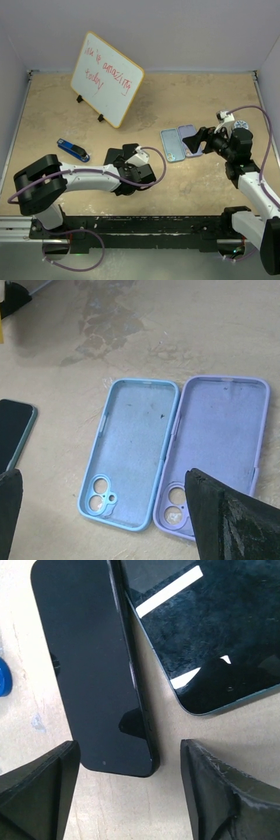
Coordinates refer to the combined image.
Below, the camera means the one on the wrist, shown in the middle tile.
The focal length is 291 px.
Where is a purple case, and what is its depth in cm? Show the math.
Position in the image: (217, 447)
Endpoints: (168, 445), (258, 467)
Span in pixels = sqrt((258 - 168)**2 + (467 - 445)**2) = 93 px
True span ~ 7.7 cm
Depth = focal length * true span / span in pixels = 291 * 7.7 / 93 = 24.1 cm
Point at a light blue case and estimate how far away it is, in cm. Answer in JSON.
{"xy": [130, 450], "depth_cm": 29.2}
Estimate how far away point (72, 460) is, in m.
0.32
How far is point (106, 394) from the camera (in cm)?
32.9
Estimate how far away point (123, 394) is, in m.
0.32
